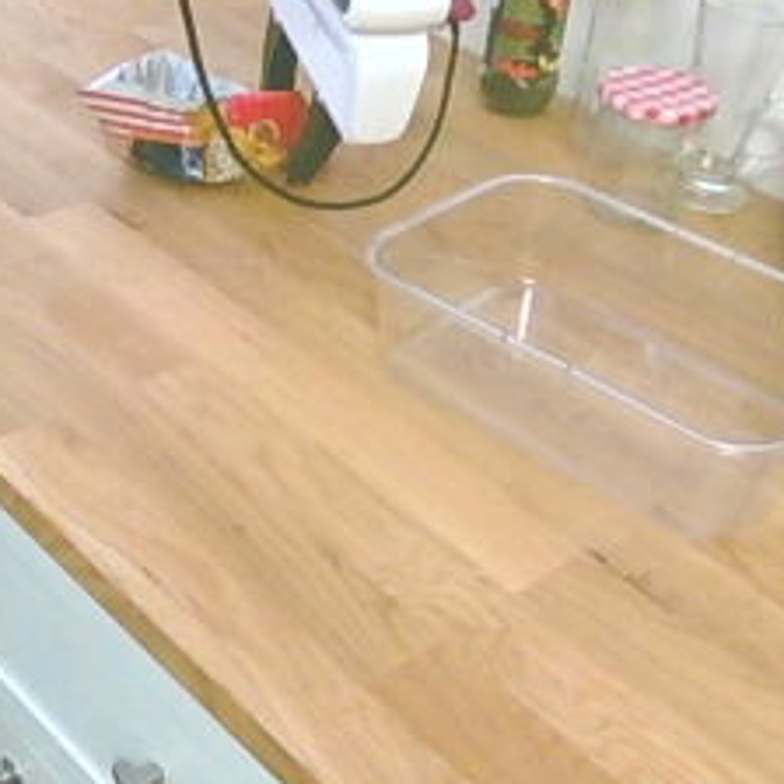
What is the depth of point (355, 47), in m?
0.795
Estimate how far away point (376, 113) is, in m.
0.825
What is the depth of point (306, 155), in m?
0.916
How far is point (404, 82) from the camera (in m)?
0.816
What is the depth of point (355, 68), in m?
0.800
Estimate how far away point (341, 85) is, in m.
0.834
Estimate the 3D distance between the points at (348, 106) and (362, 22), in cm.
5.6
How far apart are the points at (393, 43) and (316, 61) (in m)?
0.074
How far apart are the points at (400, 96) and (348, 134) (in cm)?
4.0
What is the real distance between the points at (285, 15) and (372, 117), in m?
0.119
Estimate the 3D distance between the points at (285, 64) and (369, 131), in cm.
13.8
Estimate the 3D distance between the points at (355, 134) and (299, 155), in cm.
10.0
